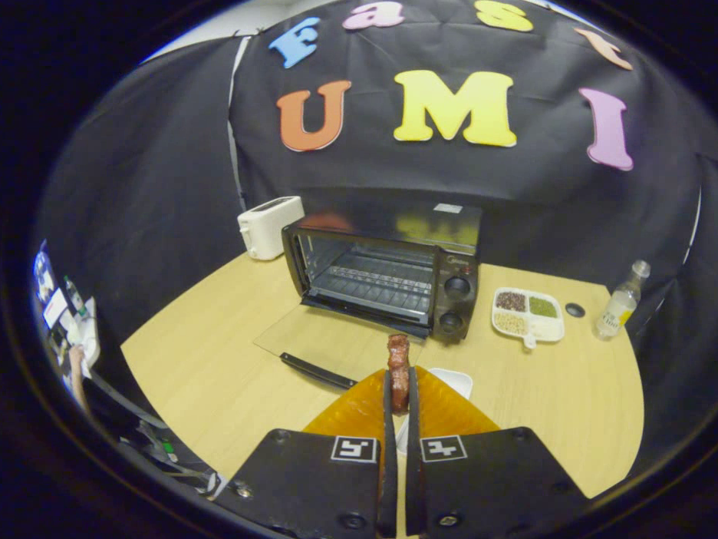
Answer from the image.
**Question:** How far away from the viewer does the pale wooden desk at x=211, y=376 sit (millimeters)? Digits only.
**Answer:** 357

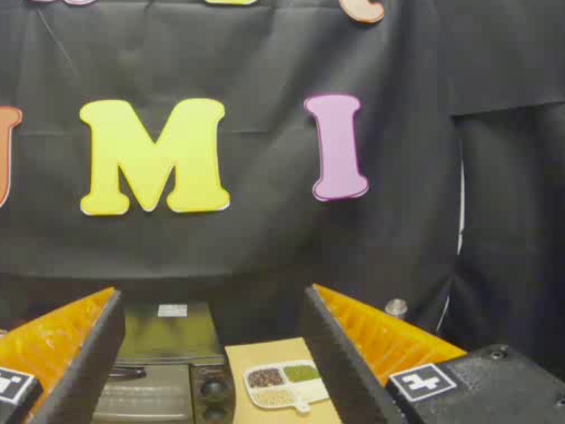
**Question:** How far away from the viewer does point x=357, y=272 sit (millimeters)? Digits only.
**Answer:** 961

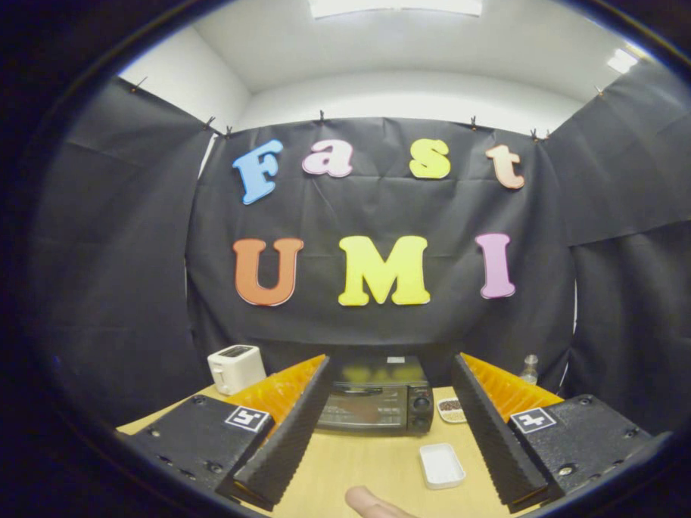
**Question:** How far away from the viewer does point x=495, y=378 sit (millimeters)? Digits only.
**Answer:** 90

